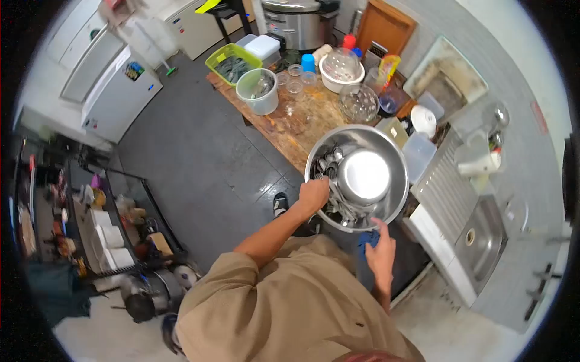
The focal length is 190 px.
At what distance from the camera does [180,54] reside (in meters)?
1.874

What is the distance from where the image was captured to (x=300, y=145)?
2.612 ft

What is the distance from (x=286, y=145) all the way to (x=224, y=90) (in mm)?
475

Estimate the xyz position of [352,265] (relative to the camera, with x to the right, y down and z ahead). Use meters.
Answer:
(0.188, 0.277, 0.531)

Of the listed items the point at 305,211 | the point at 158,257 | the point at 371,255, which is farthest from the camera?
the point at 158,257

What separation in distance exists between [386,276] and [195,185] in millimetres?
1621

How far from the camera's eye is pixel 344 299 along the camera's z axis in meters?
0.269

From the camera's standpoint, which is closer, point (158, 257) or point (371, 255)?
point (371, 255)

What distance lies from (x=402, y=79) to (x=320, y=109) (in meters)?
0.494

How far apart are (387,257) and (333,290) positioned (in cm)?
19.9

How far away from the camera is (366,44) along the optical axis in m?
0.697

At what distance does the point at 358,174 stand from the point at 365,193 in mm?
71

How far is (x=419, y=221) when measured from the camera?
65.9cm

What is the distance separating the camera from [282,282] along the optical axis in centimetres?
25.9

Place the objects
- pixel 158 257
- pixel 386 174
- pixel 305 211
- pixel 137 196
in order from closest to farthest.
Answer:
pixel 305 211
pixel 386 174
pixel 158 257
pixel 137 196

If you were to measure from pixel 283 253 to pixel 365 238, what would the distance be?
23.6 cm

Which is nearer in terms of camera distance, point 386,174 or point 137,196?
point 386,174

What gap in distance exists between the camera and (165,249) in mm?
1150

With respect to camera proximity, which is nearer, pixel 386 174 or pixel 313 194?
pixel 313 194

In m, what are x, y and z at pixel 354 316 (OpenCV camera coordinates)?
(0.091, 0.206, 0.213)

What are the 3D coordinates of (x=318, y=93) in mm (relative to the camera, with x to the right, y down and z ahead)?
(115, -409, 815)

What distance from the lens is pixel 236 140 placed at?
1618 mm

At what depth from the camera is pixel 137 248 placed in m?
0.924
